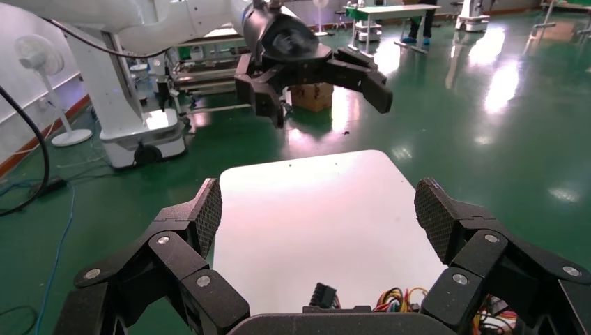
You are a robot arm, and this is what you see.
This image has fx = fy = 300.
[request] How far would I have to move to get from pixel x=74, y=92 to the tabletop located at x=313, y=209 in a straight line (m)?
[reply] 5.605 metres.
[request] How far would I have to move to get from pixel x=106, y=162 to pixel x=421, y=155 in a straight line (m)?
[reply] 3.050 metres.
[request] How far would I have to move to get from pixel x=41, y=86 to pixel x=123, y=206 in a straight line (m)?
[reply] 2.764 metres.
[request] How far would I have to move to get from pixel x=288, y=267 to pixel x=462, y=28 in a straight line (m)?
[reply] 7.554 metres.
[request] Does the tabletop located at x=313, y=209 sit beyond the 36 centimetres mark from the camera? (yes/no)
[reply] Yes.
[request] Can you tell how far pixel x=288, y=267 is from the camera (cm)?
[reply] 72.5 centimetres.
